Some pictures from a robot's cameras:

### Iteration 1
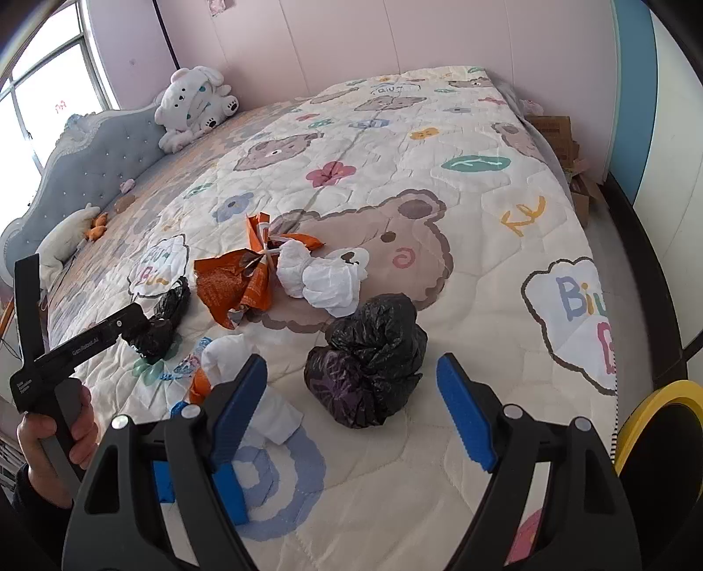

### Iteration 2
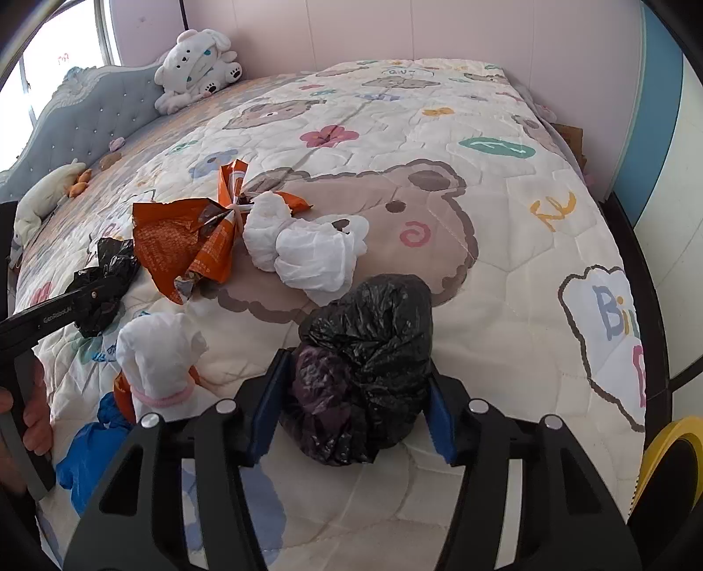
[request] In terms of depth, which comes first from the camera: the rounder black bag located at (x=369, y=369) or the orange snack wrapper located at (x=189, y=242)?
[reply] rounder black bag
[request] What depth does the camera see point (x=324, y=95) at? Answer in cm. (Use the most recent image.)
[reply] 55.1
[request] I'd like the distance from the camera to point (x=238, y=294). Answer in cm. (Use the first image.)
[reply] 23.0
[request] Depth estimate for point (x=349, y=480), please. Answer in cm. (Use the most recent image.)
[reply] 9.4
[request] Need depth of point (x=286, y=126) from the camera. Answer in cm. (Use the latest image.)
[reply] 39.6
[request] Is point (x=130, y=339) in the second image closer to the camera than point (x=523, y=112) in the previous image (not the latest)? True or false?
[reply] True.
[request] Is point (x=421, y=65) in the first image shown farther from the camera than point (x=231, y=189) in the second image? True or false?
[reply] True.
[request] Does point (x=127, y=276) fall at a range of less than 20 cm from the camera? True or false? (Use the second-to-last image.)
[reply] False.
